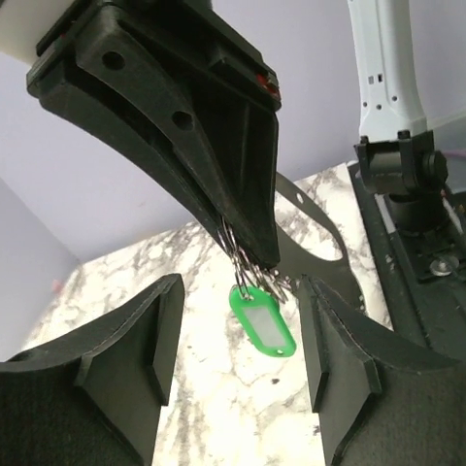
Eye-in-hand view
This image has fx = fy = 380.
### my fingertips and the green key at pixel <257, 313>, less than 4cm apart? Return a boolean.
true

